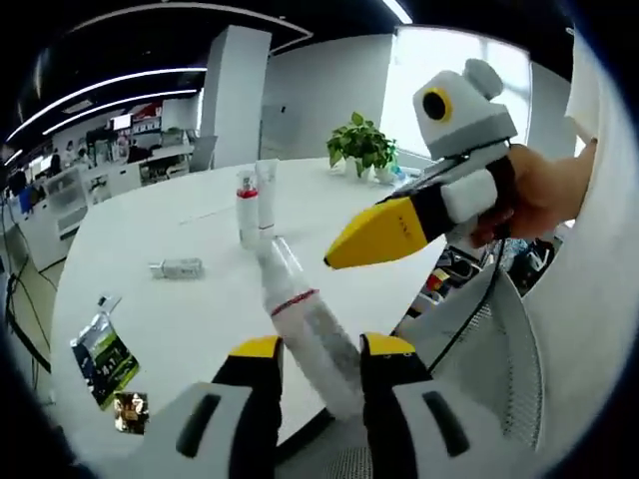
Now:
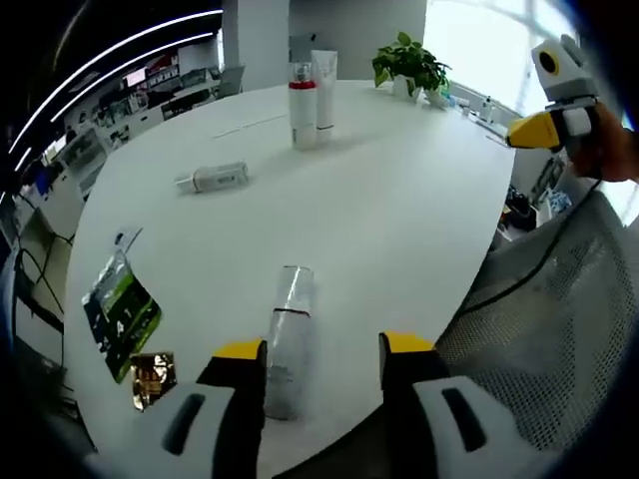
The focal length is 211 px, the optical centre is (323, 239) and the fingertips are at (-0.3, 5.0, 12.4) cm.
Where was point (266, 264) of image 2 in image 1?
[212, 341]
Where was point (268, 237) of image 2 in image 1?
[214, 321]
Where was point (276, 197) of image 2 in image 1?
[222, 290]
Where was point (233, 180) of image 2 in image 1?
[192, 272]
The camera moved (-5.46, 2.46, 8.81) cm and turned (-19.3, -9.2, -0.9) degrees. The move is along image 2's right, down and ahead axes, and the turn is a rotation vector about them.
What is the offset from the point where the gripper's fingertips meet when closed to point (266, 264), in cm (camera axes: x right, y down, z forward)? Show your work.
Same point in image 1: (212, 341)
Lens distortion: too large to triangulate
Depth ~ 20.4 cm
Right of the camera ~ -5.7 cm
Down from the camera ~ 2.5 cm
Offset = (right, down, depth) - fingertips = (-5.7, 2.5, 20.4) - (-0.3, 5.0, 12.4) = (-5.4, -2.5, 8.0) cm
Between the fingers? no
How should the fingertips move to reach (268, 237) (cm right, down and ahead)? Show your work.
Same point in image 1: (214, 321)
Lens distortion: too large to triangulate
Depth ~ 22.7 cm
Right of the camera = (x - centre x) * depth / focal length = (268 - 323) * 22.7 / 211 = -5.9 cm
Down from the camera = (y - centre y) * depth / focal length = (237 - 239) * 22.7 / 211 = -0.2 cm
Offset = (right, down, depth) - fingertips = (-5.9, -0.2, 22.7) - (-0.3, 5.0, 12.4) = (-5.6, -5.2, 10.3) cm
Between the fingers? no
